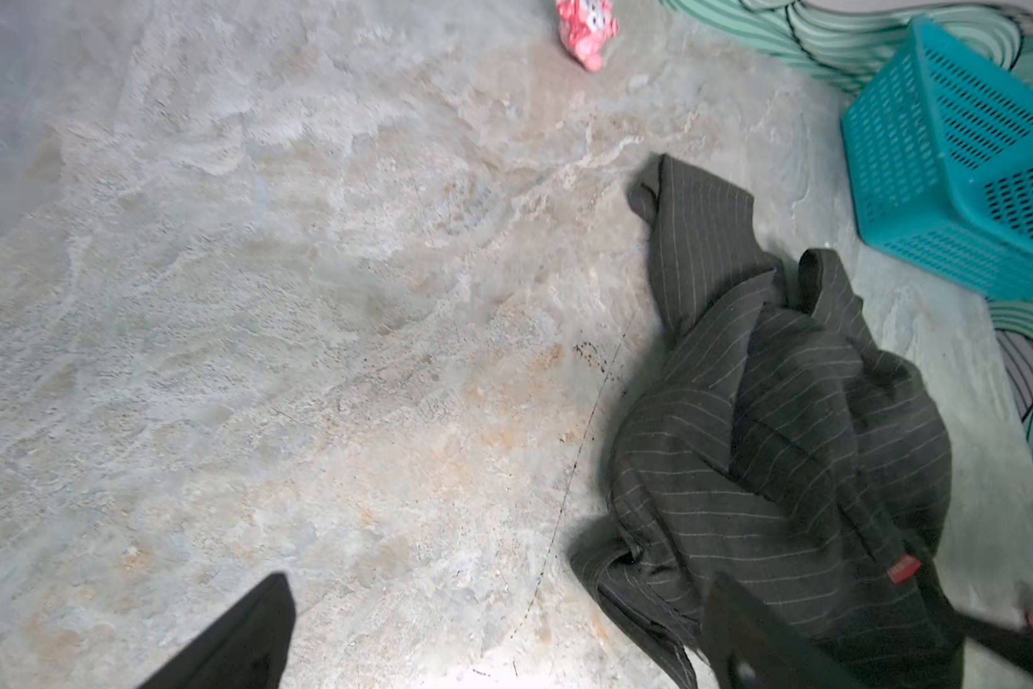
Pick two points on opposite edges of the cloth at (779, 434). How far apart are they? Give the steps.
Actual span ≈ 25.4 cm
Edges: (620, 429), (948, 440)
Span in pixels = √((948 - 620)² + (440 - 429)²) = 328 px
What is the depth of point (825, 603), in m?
0.237
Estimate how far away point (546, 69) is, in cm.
41.2
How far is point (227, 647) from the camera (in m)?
0.070
